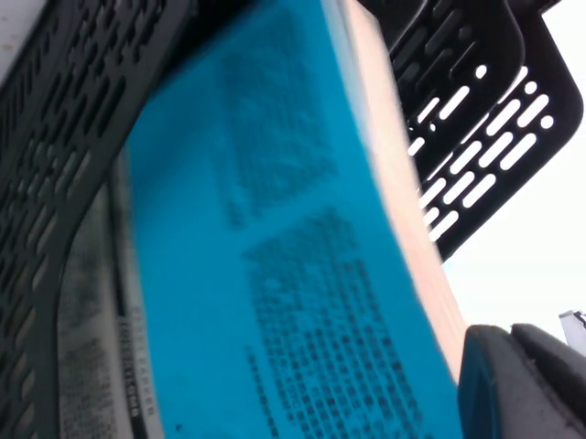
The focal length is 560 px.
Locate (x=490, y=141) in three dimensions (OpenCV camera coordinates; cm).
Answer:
(12.5, -5.4, 35.8)

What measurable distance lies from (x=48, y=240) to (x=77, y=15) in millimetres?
101

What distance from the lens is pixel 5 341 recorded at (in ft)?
0.847

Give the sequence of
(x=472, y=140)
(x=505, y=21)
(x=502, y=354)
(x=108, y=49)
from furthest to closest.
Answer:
(x=472, y=140) → (x=505, y=21) → (x=108, y=49) → (x=502, y=354)

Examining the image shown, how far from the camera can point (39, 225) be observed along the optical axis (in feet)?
0.814

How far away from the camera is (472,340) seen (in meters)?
0.112

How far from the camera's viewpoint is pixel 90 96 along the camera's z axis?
223mm

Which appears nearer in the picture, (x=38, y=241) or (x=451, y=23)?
(x=38, y=241)

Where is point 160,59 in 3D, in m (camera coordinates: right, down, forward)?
(-0.043, -0.053, 0.177)

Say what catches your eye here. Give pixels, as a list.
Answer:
- cyan cover (276, 275)

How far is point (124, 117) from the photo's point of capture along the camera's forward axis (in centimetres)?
19.3

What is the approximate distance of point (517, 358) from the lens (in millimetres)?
97

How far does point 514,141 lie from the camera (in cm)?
34.6

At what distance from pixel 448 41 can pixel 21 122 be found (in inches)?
8.99

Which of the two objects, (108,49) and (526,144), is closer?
(108,49)

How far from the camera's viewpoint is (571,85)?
1.064 ft

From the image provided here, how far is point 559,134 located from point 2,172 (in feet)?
1.034
